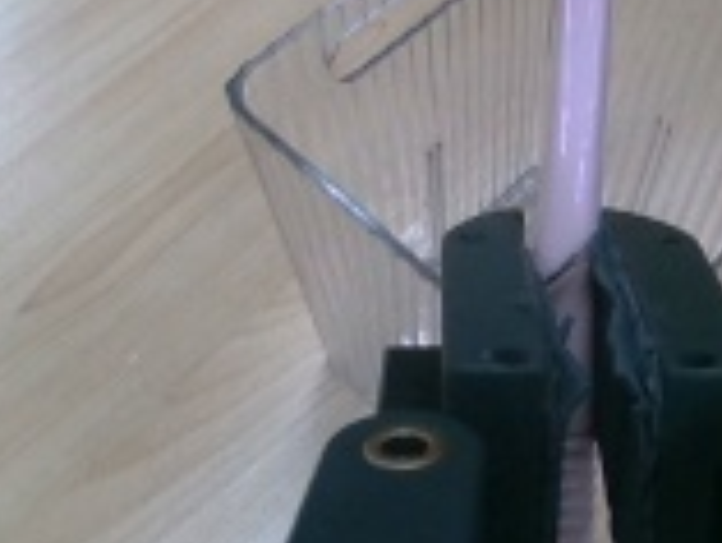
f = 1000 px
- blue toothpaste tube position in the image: Not visible.
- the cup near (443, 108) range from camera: 0.258 m.
